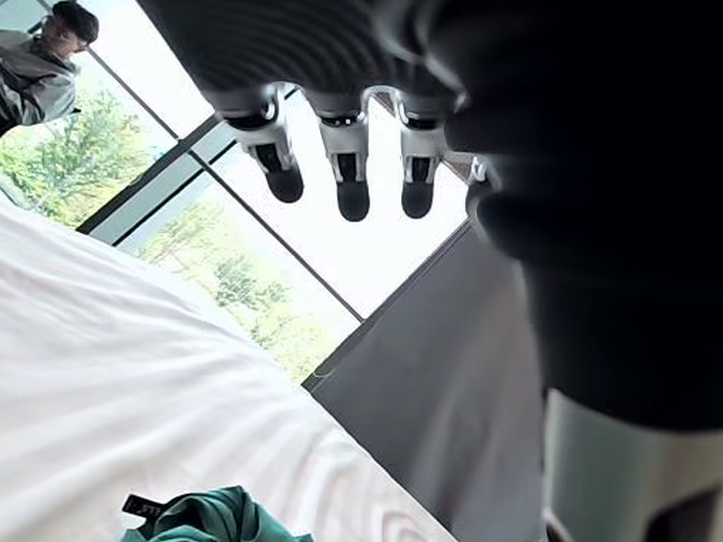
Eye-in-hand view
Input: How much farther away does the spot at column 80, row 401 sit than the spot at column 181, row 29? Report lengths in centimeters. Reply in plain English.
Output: The spot at column 80, row 401 is farther from the camera than the spot at column 181, row 29 by 28.9 cm.
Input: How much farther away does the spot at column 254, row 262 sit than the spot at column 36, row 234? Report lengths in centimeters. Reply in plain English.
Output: The spot at column 254, row 262 is farther from the camera than the spot at column 36, row 234 by 181.1 cm.
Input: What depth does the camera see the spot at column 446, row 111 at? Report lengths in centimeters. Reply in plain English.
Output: The spot at column 446, row 111 sits 11.3 cm from the camera.
